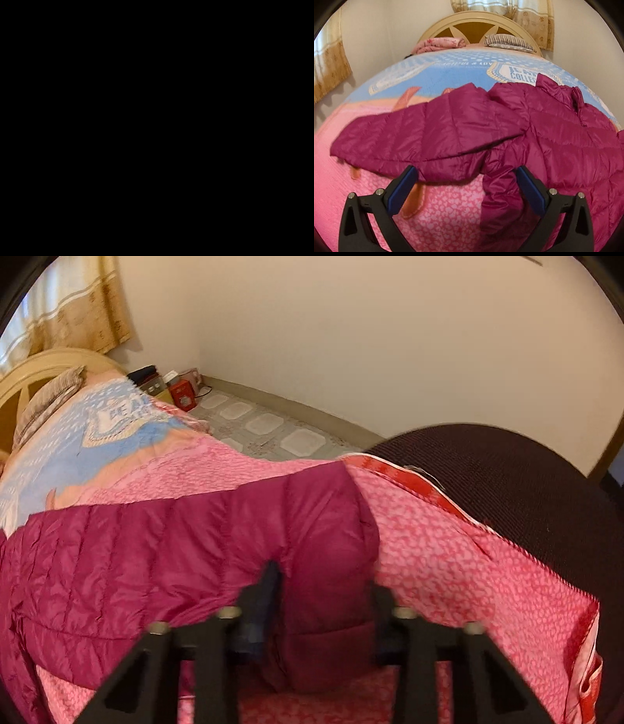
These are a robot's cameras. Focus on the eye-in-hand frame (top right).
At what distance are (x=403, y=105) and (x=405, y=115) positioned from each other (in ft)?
0.214

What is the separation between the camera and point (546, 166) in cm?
9.6

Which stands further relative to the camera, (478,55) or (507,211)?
(478,55)

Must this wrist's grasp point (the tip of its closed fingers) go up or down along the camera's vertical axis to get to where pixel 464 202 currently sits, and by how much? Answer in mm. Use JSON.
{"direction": "down", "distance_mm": 32}

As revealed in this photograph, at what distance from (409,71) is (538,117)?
53.0 centimetres

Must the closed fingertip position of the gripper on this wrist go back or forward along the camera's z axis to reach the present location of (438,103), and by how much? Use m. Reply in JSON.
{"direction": "forward", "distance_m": 0.047}

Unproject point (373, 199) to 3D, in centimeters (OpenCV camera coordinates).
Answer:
(-5.9, 4.3, 5.0)

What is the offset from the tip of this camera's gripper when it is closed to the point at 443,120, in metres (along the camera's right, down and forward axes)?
(-0.027, -0.050, 0.011)

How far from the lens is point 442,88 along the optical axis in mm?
272

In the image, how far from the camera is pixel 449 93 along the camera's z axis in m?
0.188

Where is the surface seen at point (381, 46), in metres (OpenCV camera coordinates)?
(-1.268, -1.295, 1.090)

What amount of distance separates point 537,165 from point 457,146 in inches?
3.19

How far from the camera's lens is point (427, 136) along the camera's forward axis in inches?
5.33

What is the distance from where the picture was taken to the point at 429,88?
0.903 feet

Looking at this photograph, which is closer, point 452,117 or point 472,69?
point 452,117

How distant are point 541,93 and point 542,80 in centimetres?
6.3

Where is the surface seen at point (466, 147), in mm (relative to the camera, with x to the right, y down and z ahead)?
(0, 14, 110)

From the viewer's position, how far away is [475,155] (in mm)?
112

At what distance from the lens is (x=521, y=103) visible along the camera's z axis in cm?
16.4

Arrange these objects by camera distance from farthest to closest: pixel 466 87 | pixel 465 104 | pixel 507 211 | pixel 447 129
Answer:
pixel 466 87 > pixel 465 104 > pixel 447 129 > pixel 507 211

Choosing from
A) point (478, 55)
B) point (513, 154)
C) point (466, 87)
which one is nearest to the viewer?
point (513, 154)

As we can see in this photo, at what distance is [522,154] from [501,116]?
0.051 metres

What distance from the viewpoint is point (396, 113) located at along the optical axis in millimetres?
196

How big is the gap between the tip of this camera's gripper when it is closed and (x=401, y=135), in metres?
0.096

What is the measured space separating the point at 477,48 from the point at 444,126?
1.128 m

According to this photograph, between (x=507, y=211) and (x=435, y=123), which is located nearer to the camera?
(x=507, y=211)

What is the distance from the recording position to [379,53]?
112.1cm
